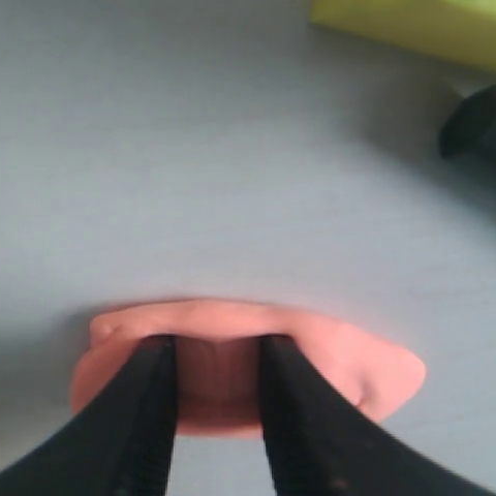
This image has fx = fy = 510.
1. How much should the hand move up or down, in its own frame, to line up with the yellow cube near x=492, y=35? In centimetres, please. Digits only. Use signs: + is up.
7.4
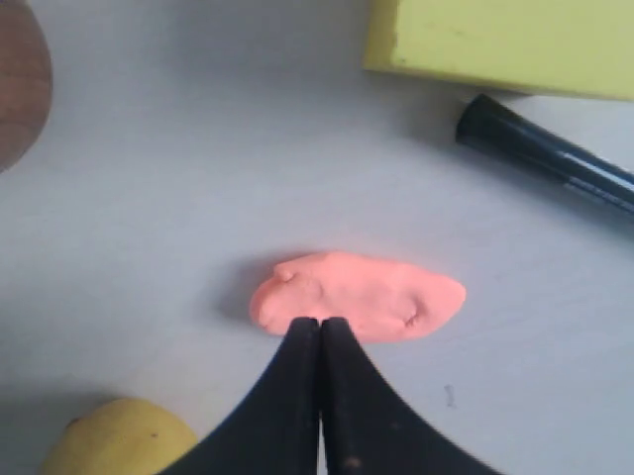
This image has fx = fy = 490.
2. How much should the hand move up or down, in its own frame, to line up with the yellow cube near x=558, y=47? In centimetres, please. Digits only. Positive means up.
7.1
